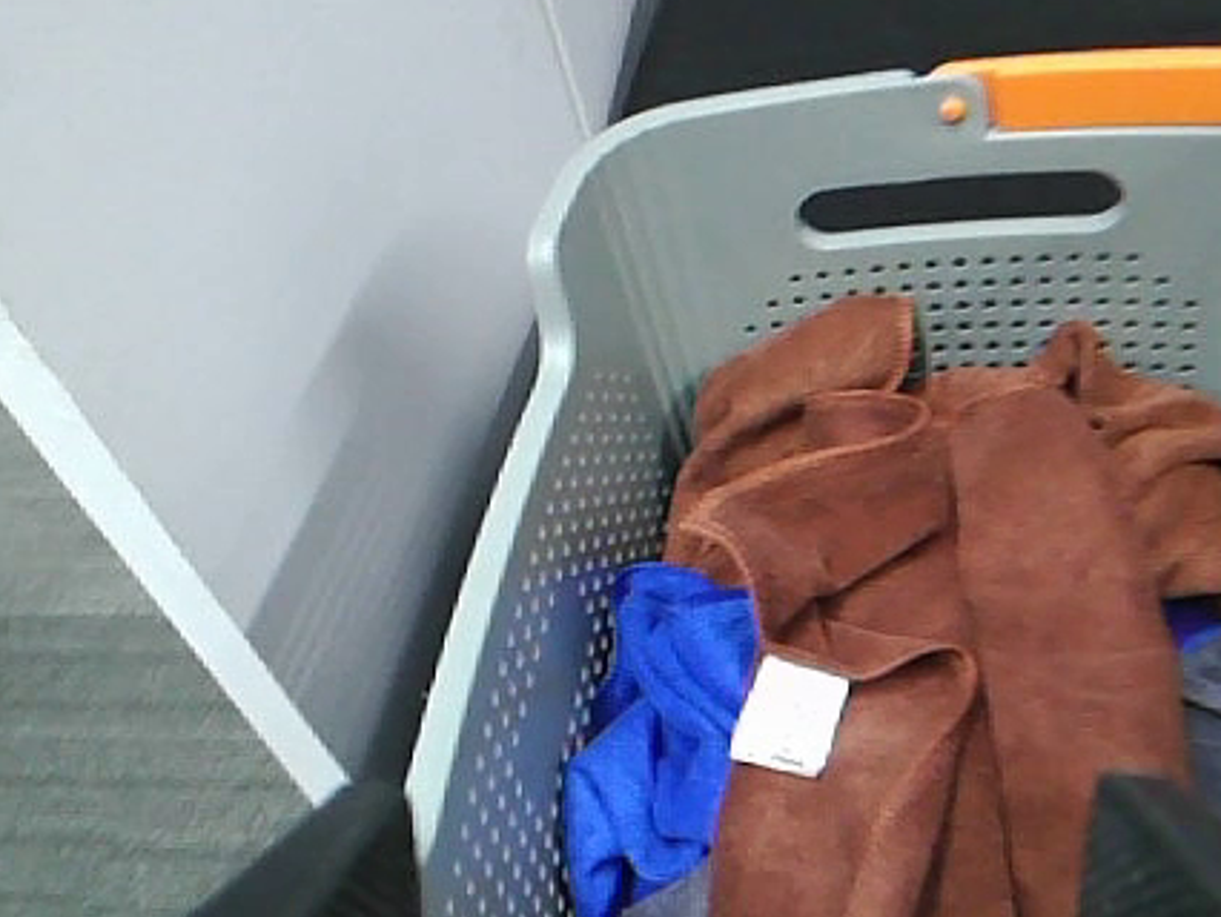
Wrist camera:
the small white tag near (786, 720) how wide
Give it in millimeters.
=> ~27 millimeters.
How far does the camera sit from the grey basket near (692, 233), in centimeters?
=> ~52.1 centimeters.
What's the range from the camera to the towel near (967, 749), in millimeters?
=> ~399 millimeters.
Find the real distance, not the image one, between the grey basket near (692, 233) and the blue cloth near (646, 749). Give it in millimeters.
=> ~192 millimeters.
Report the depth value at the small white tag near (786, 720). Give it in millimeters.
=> ~405 millimeters.
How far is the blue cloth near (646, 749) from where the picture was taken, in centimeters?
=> ~45.0 centimeters.
